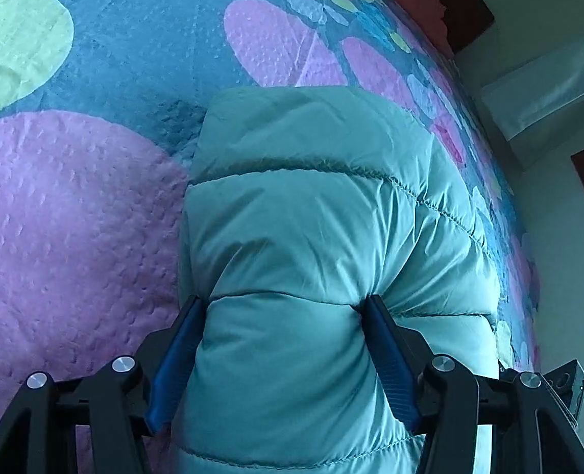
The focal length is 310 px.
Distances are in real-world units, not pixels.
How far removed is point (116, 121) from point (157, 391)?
4.28 inches

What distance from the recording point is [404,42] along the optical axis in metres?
0.555

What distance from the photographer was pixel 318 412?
0.083 metres

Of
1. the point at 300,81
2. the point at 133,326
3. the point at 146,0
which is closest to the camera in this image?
the point at 133,326

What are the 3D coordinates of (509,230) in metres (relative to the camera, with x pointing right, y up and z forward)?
(0.518, 0.010, 0.622)

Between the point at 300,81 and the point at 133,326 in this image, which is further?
the point at 300,81

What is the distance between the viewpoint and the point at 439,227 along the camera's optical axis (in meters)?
0.114

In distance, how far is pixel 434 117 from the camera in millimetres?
445

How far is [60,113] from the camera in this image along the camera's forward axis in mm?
95

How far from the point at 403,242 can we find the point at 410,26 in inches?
38.61

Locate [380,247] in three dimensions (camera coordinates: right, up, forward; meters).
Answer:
(0.030, -0.004, 0.103)

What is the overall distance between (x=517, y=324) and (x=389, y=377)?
53.2 cm

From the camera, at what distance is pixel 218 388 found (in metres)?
0.084

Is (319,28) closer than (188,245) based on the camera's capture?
No

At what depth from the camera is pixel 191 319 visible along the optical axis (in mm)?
94

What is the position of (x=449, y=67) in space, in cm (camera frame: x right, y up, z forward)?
(63.3, 66.5, 100.4)

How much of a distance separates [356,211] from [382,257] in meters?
0.019

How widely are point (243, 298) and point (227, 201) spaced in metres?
0.033

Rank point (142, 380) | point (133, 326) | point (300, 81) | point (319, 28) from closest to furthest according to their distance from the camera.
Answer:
1. point (142, 380)
2. point (133, 326)
3. point (300, 81)
4. point (319, 28)

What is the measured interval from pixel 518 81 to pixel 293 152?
0.906 metres

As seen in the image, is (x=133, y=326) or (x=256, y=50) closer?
(x=133, y=326)

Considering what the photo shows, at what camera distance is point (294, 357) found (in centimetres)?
8.6

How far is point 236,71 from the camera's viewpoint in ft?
0.574
